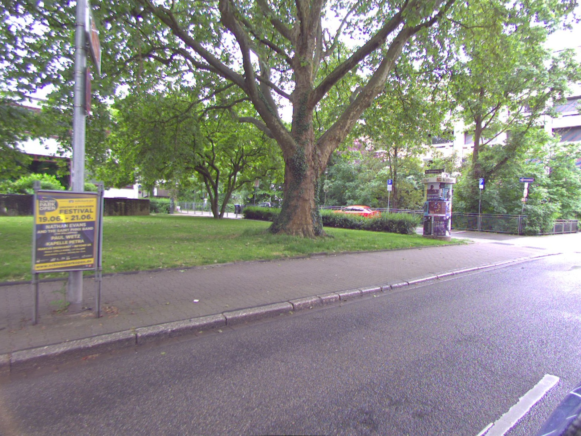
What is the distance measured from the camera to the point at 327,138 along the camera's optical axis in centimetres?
1297

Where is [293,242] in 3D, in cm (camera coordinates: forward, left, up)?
(1106, -9, -71)

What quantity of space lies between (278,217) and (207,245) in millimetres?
3148

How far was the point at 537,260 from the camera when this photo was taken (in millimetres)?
11598

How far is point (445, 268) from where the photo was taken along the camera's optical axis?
30.3ft

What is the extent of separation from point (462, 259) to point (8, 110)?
47.5 feet

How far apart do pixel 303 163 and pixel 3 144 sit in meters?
9.30

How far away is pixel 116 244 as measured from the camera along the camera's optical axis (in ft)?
32.4

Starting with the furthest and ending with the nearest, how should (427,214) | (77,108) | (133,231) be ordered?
(427,214) → (133,231) → (77,108)

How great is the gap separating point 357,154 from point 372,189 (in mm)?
7579

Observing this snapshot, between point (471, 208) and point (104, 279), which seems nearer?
point (104, 279)

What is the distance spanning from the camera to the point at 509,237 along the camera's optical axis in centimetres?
1987

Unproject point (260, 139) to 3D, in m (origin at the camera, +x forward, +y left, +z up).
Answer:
(25.59, 2.15, 5.40)

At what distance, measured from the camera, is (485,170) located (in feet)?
83.5

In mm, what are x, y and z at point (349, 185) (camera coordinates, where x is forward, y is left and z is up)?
(34404, -5630, 3007)

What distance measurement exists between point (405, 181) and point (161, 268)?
27.6 meters

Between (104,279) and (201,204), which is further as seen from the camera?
(201,204)

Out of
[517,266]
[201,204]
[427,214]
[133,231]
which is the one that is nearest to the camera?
[517,266]

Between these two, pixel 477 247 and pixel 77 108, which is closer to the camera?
pixel 77 108

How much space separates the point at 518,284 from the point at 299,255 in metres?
5.07

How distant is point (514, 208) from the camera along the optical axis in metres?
24.4

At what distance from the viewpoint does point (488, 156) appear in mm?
26012

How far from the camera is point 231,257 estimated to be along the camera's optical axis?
28.4 feet
